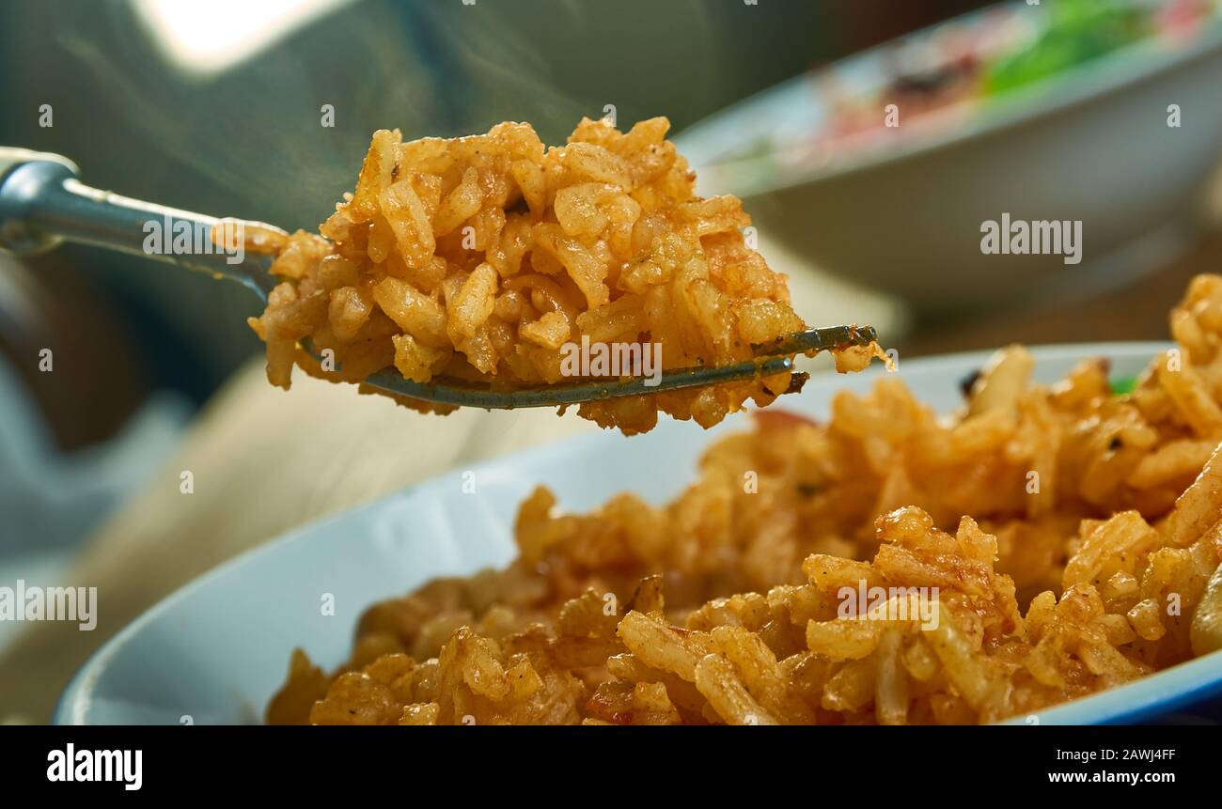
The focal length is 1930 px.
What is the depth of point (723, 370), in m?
0.212
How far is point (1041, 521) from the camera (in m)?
0.255
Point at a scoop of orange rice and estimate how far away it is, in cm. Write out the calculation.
Location: (530, 269)
Endpoints: (247, 244), (878, 352)
Size in pixels = √((878 − 247)² + (352 − 244)²) = 640 px
Actual size ≈ 7.3 cm
Distance from the camera = focal length × actual size / size in pixels = 1930 × 7.3 / 640 = 22.0 cm
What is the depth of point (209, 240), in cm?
23.5
